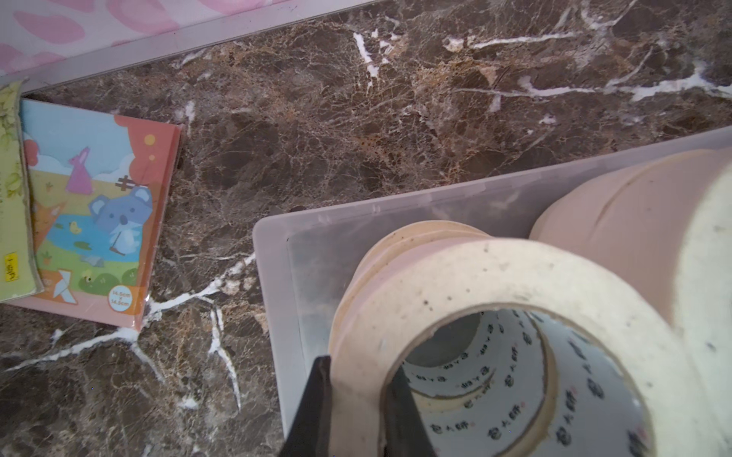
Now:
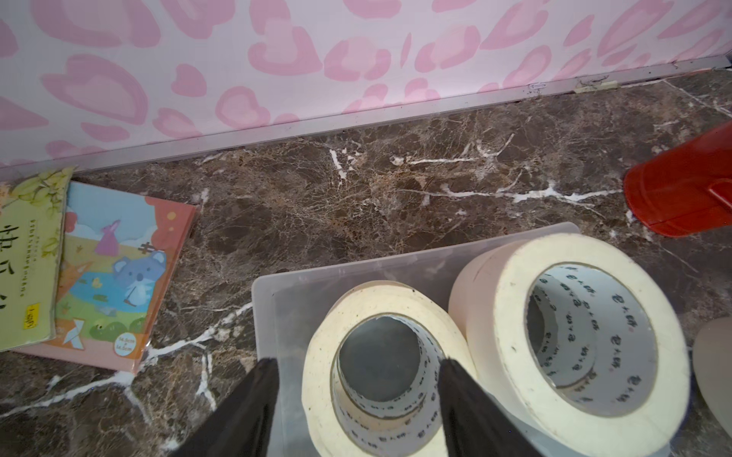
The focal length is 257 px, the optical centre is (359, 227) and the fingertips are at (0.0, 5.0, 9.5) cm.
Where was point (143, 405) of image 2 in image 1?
[153, 362]
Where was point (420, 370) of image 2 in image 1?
[480, 334]
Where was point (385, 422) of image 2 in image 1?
[436, 402]
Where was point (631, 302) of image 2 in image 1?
out of view
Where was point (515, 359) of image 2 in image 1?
[712, 366]
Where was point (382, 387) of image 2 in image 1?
[429, 350]
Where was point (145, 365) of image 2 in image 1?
[149, 320]
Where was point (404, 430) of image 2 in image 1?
[465, 417]
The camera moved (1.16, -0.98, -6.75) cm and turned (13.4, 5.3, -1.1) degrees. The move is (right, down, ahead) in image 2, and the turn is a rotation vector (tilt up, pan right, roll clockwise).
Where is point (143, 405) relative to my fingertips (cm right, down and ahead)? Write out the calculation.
Same point in image 1: (153, 362)
Lens distortion: small
With the camera's turn undone = (153, 362) rotated by (-13.4, -5.3, 1.1) degrees = (62, 465)
Parallax in x = 62 - 143 = -81 px
Pixels from centre = 62 - 359 = -297 px
Depth = (focal length * move right - pixels from centre * move ahead) / parallax = (257 * 1.16 - (-297) * (-6.75)) / (-81) = (298.12 - 2004.75) / (-81) = -1706.63 / (-81) = 21.1 cm
Right of the camera ~ -17.8 cm
Down from the camera ~ 13.9 cm
Offset = (right, down, depth) - fingertips = (-17.8, 13.9, 21.1) - (0.0, 5.0, 9.5) = (-17.8, 8.9, 11.6) cm
If I closed now, would that point be between the fingertips? no
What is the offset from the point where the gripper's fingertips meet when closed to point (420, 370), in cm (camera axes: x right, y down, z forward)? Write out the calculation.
Same point in image 1: (480, 334)
Lens distortion: small
With the camera's turn undone = (480, 334) rotated by (-13.4, -5.3, 1.1) degrees = (463, 410)
Parallax in x = 463 - 420 = 43 px
Pixels from centre = 463 - 359 = 104 px
Depth = (focal length * move right - pixels from centre * move ahead) / parallax = (257 * 1.16 - 104 * (-6.75)) / 43 = (298.12 - (-702)) / 43 = 1000.12 / 43 = 23.3 cm
Right of the camera ~ 5.6 cm
Down from the camera ~ 12.2 cm
Offset = (right, down, depth) - fingertips = (5.6, 12.2, 23.3) - (0.0, 5.0, 9.5) = (5.6, 7.2, 13.8) cm
If I closed now, would that point be between the fingertips? no
